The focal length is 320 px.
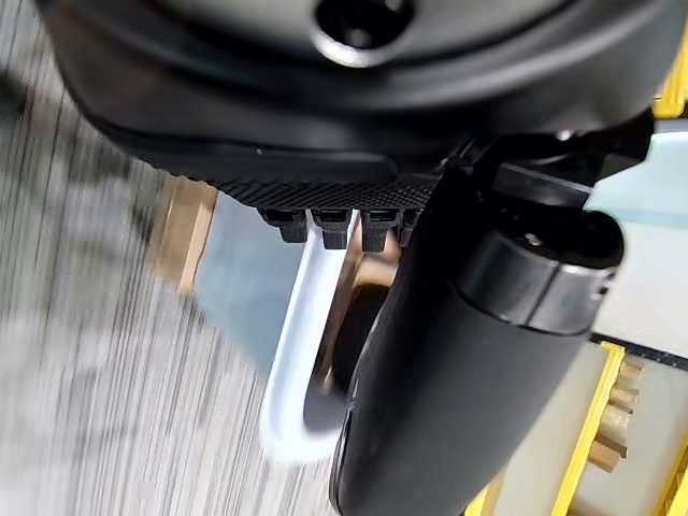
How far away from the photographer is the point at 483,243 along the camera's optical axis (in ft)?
0.21

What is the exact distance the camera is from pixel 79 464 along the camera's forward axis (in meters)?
0.61

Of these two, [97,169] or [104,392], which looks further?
[104,392]

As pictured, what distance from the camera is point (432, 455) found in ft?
0.29

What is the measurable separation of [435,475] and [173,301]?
692mm

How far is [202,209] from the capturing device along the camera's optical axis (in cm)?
47.2

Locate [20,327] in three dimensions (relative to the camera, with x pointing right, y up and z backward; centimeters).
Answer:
(-52.3, -8.4, -49.7)

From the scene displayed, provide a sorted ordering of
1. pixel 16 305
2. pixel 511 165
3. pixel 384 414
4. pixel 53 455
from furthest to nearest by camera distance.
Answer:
pixel 53 455 → pixel 16 305 → pixel 384 414 → pixel 511 165

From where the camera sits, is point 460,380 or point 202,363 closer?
point 460,380

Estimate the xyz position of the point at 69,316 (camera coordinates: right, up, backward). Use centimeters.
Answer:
(-48.0, -7.2, -53.8)

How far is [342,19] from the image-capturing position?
0.141 feet

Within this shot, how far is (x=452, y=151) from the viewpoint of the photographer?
6.0 cm

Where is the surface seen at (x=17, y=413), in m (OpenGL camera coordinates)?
(-0.556, -0.228, -0.519)

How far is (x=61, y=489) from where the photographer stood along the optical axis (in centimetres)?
60.0

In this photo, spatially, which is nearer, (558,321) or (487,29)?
(487,29)

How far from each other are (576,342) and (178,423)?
876 mm

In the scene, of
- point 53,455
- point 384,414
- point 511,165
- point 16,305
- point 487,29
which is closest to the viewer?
point 487,29

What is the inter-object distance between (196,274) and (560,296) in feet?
1.72

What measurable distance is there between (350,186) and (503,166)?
0.04 metres

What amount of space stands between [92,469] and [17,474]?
0.12 meters

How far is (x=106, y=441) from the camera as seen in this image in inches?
25.17

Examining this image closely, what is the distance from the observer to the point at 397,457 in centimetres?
9.3

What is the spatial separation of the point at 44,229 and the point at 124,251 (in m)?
0.11
